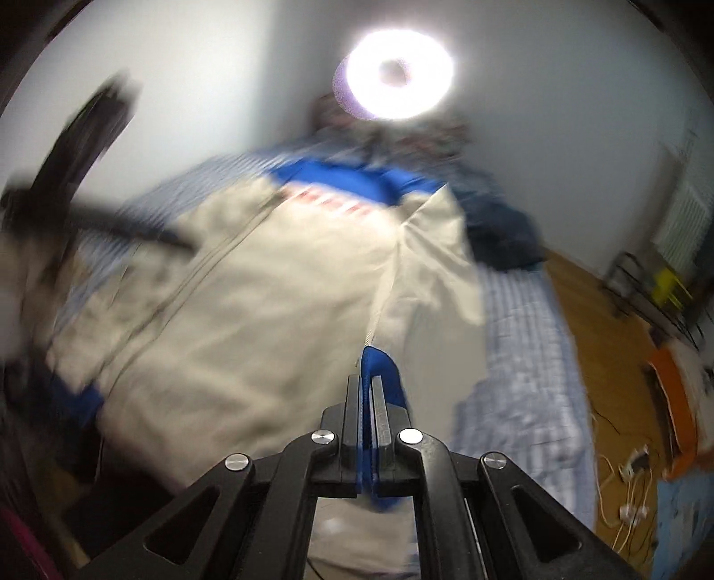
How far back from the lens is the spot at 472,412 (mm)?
250 mm
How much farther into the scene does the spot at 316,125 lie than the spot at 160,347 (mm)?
891 mm
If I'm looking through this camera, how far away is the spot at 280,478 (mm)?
57 mm
